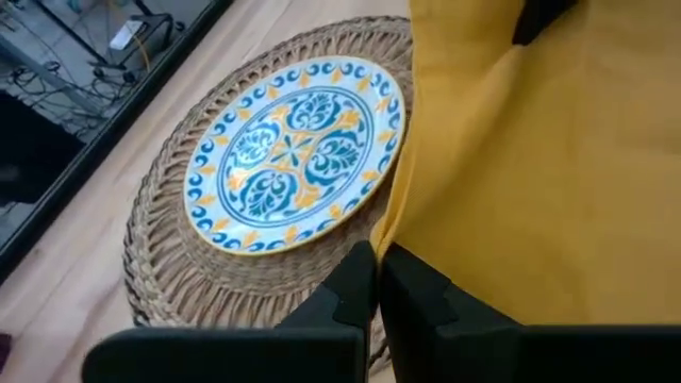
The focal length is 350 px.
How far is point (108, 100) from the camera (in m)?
2.494
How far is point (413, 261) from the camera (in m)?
0.086
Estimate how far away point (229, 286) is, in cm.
26.3
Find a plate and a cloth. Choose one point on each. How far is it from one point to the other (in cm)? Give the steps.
Plate: at (294, 155), depth ≈ 29.6 cm
Cloth: at (535, 202), depth ≈ 18.0 cm
Gap across the image ≈ 14.8 cm
Depth gap = 29.6 − 18.0 = 11.6 cm
Total distance = √(gap across the image² + depth gap²) = √(14.8² + 11.6²) = 18.8 cm
